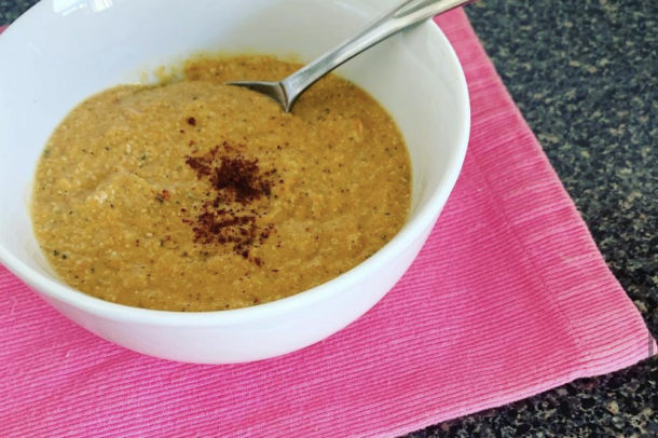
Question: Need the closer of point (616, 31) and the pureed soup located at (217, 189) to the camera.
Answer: The pureed soup located at (217, 189) sits closer.

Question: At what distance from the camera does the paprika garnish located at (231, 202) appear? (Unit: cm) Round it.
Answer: Its depth is about 36 centimeters.

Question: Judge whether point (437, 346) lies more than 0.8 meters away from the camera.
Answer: no

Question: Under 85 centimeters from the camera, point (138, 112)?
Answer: yes

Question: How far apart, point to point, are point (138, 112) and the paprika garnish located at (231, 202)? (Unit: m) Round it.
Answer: 0.06 meters or so.

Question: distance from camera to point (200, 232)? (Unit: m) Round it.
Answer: That's 0.35 meters.

